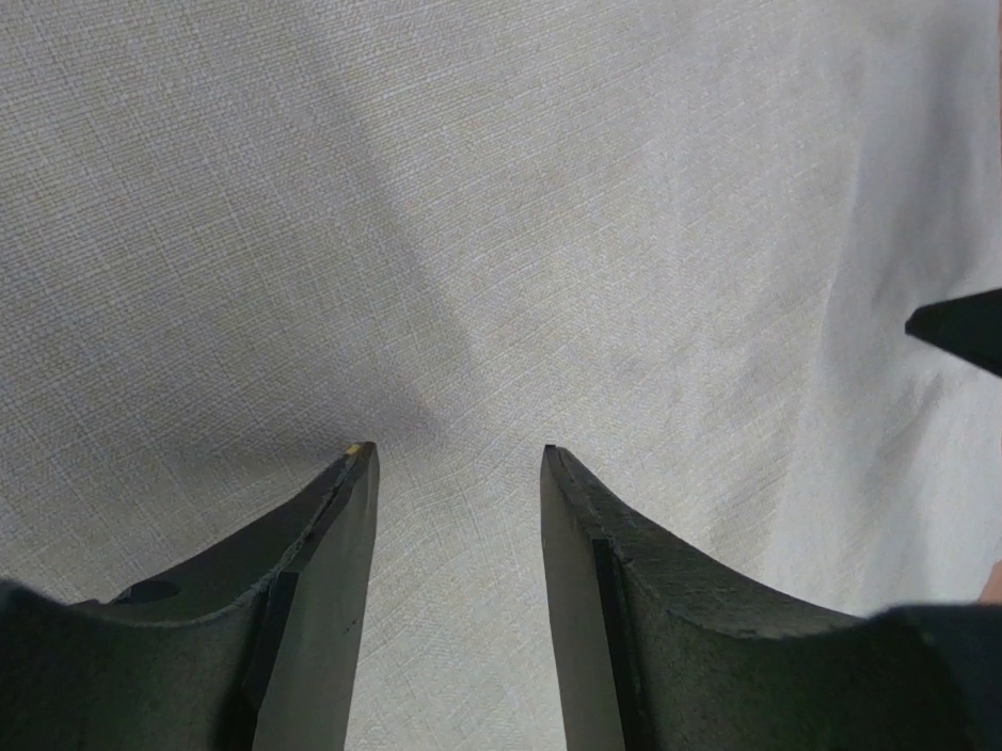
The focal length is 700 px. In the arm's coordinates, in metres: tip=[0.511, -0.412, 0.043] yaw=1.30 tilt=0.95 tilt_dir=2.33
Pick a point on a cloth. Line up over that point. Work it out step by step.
Cloth: at (212, 229)
Going straight down, the gripper lands at: (412, 446)
Offset right in the image ≈ -0.046 m
Offset up in the image ≈ 0.047 m
Image right, in the arm's axes = (cos(yaw), sin(yaw)) = (cos(1.30), sin(1.30)) = (0.267, 0.964)
Image up, in the arm's axes = (-sin(yaw), cos(yaw)) = (-0.964, 0.267)
Move = offset right * image right + offset up * image up = -0.046 * (0.267, 0.964) + 0.047 * (-0.964, 0.267) = (-0.058, -0.032) m
New position = tip + move = (0.511, -0.412) + (-0.058, -0.032) = (0.453, -0.444) m
Distance to move = sqrt((-0.058)^2 + (-0.032)^2) = 0.066 m
Lined up to begin with (within 0.02 m)? 0.066 >= 0.02, so no
